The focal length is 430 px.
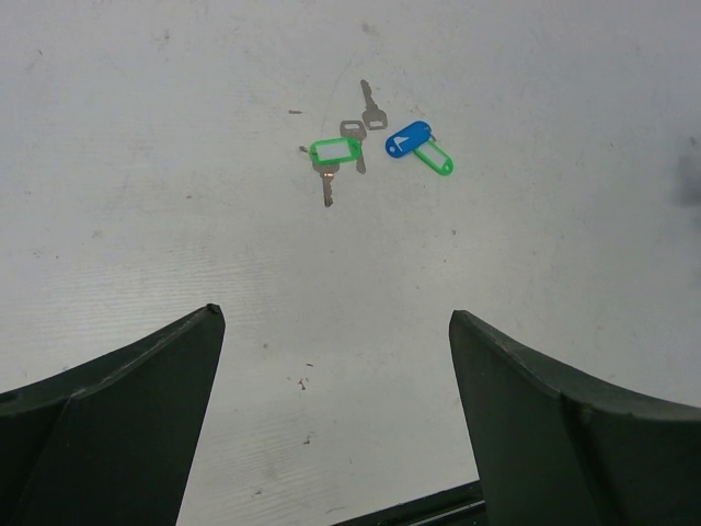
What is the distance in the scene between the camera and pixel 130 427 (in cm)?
8.9

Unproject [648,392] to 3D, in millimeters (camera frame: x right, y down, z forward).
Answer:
(316, 131, 447)

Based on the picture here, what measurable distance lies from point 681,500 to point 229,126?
1.236ft

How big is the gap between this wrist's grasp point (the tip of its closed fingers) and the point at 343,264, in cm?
22.4

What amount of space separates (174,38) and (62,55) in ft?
0.29

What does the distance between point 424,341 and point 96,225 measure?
0.28m

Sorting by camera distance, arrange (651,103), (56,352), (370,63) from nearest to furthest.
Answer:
(56,352) → (370,63) → (651,103)

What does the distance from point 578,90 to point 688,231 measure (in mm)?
216

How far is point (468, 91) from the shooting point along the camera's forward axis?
45.3 centimetres

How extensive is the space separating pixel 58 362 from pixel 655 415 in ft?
1.12

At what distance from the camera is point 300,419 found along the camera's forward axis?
33.7 centimetres

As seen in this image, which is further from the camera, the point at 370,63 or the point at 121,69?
the point at 370,63

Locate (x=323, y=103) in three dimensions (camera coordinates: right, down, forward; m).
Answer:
(-0.023, -0.152, 0.398)

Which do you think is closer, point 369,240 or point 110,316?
point 110,316

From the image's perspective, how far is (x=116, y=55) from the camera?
1.146ft

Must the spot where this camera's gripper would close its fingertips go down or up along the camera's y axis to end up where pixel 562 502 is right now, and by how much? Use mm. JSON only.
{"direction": "down", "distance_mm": 23}

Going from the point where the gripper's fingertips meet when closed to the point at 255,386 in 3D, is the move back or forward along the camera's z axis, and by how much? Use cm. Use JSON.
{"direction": "forward", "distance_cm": 18.2}

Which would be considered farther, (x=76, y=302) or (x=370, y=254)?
(x=370, y=254)

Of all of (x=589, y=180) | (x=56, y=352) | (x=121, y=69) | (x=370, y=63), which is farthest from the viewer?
(x=589, y=180)

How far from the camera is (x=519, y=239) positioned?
0.43 metres

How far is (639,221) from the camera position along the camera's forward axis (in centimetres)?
49.1

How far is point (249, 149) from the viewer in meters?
0.37

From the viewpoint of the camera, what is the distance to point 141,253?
0.33 metres

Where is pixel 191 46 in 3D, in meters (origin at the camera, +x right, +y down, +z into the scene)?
(-0.136, -0.192, 0.370)

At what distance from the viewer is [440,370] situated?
38.0cm

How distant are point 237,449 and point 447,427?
0.580 feet

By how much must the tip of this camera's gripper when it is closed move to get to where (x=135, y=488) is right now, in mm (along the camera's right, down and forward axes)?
(-41, 30, -58)
